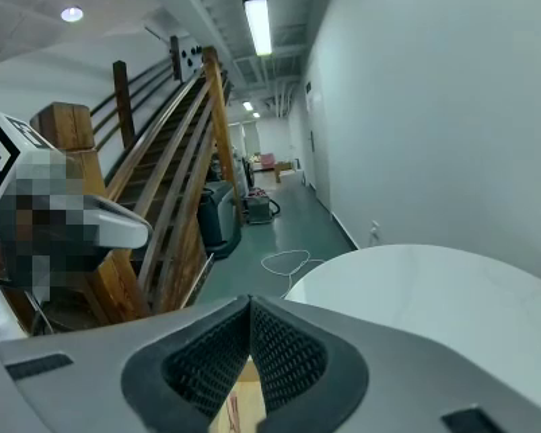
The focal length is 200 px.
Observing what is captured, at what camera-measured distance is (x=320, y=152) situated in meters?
2.64

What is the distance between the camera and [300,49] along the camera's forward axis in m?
2.29

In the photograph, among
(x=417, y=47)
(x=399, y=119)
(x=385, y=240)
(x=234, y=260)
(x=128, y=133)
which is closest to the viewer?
(x=417, y=47)

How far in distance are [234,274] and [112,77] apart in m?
3.06

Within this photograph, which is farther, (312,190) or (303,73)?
(312,190)

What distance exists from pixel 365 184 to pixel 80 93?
10.082ft

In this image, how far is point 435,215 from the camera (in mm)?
696

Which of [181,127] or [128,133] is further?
[128,133]

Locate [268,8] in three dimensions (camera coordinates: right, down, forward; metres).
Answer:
(0.020, -1.781, 1.251)

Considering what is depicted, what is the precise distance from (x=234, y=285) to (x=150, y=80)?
11.277 feet

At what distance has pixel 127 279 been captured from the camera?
645 millimetres

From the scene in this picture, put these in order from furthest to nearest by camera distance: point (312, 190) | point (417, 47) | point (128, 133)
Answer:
point (312, 190)
point (128, 133)
point (417, 47)

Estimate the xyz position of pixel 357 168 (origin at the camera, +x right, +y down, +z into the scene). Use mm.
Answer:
(671, -358, 1487)

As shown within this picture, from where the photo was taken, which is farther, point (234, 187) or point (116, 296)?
point (234, 187)

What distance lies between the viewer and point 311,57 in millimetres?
2082

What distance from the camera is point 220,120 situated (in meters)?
2.21

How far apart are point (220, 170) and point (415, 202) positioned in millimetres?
2182

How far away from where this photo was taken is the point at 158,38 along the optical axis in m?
2.91

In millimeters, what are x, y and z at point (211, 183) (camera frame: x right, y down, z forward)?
(-599, -335, 2009)

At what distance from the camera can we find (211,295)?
1.52m

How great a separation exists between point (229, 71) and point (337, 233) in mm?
2999

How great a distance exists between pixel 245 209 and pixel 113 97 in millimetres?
2413

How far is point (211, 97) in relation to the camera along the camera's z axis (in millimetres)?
2056
